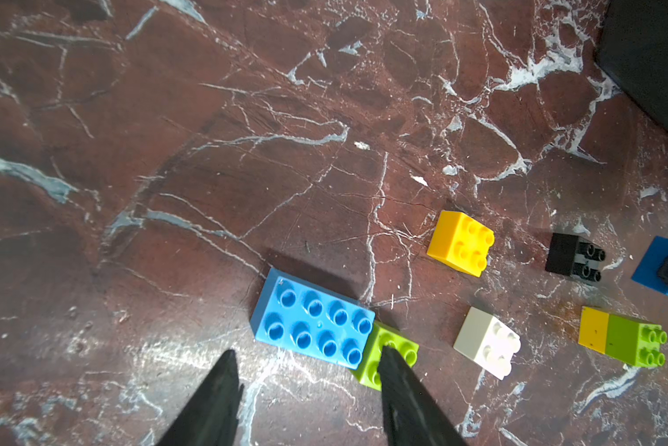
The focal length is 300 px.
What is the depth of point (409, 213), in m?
0.204
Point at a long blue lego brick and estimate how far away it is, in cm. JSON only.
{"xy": [311, 322], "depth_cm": 15.9}
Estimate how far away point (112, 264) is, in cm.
14.5
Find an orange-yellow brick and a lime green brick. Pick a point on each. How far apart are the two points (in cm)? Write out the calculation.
Orange-yellow brick: pixel (461, 240), depth ≈ 19.4 cm
Lime green brick: pixel (635, 338), depth ≈ 23.3 cm
Gap across the image ≈ 17.6 cm
Depth gap = 23.3 - 19.4 = 3.9 cm
Distance = √(gap across the image² + depth gap²) = √(17.6² + 3.9²) = 18.0 cm
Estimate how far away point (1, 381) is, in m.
0.130
